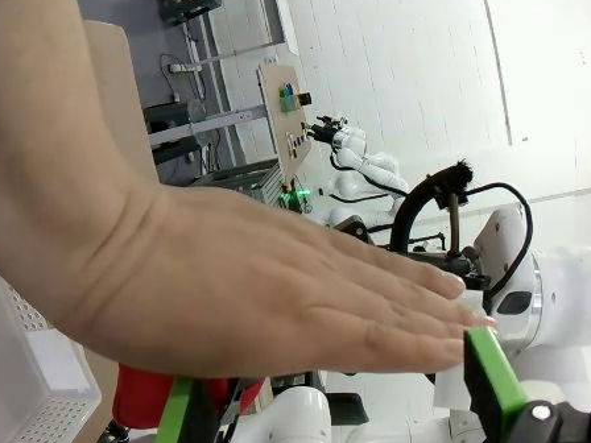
- distance between the surface at 350,28 and the surface at 542,232: 2.6 metres
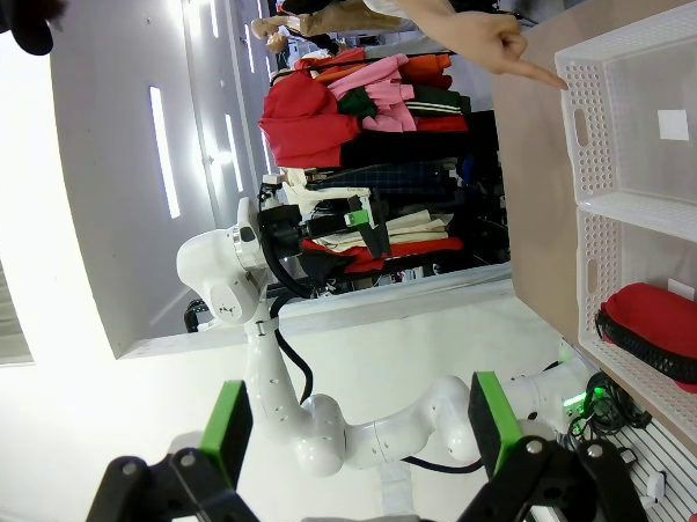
- distance between the surface at 459,124 and the surface at 537,361: 1.3 metres
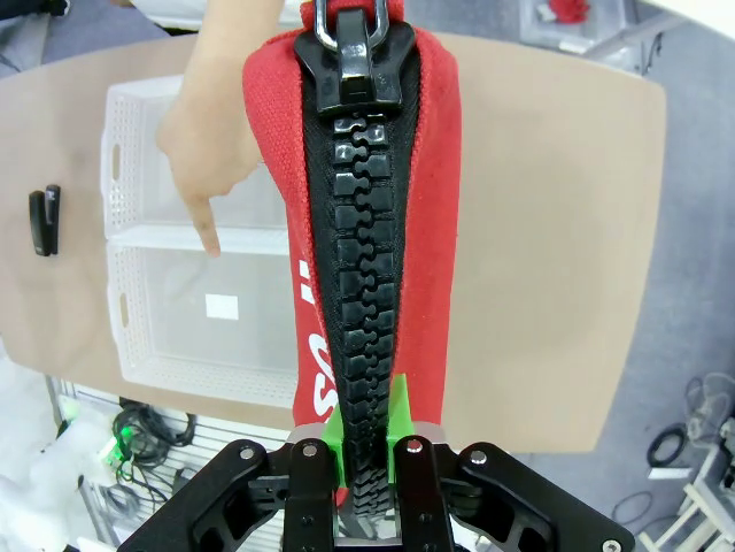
- distance between the surface at 278,416 and the surface at 573,524: 0.6 metres
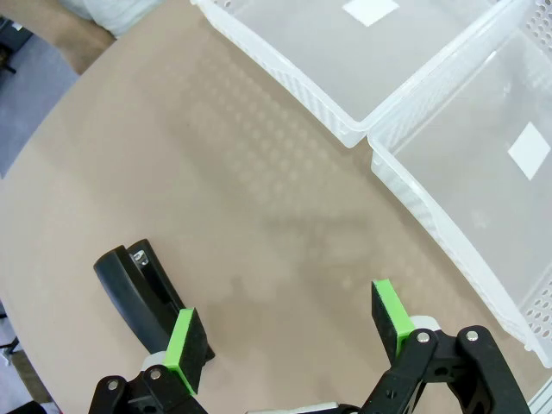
- distance between the surface at 407,305 and the surface at 23,233: 0.4 metres
